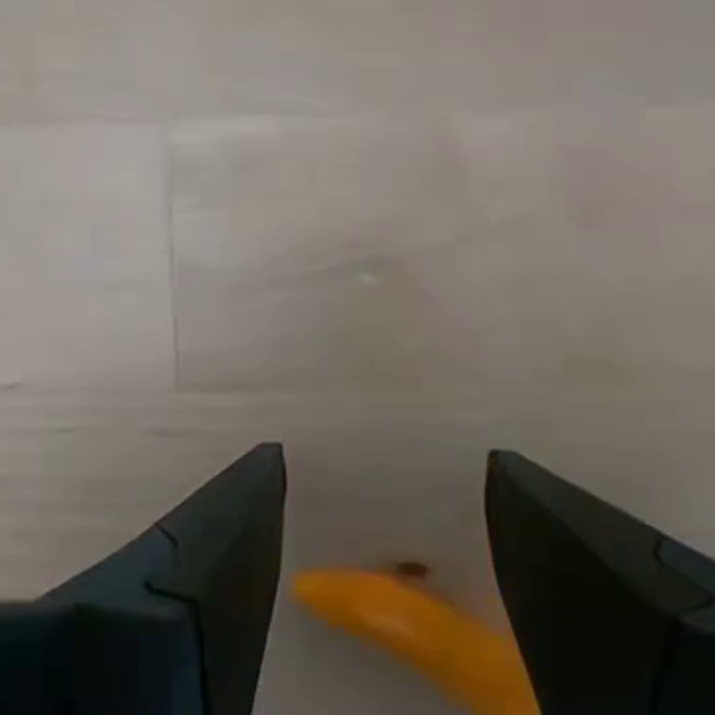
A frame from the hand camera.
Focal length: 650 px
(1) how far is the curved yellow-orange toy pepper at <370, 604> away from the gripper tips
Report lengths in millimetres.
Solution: about 24 mm
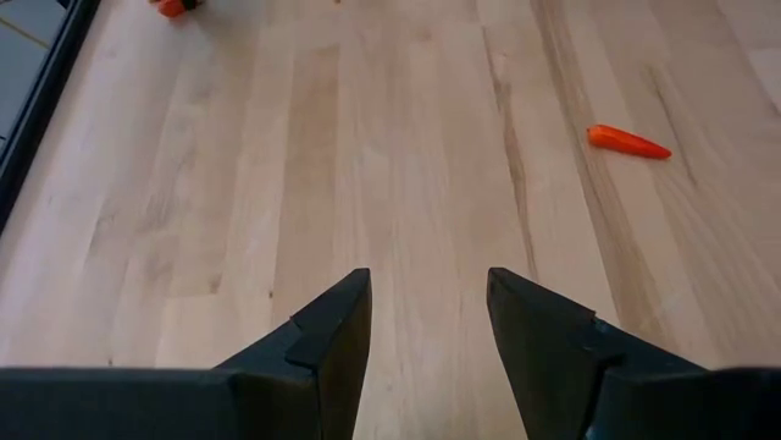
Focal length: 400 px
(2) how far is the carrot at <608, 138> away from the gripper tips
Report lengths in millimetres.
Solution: about 238 mm
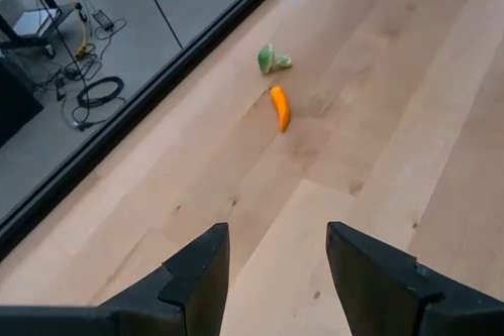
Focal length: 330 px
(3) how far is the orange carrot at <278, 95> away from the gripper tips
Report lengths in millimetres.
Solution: about 241 mm
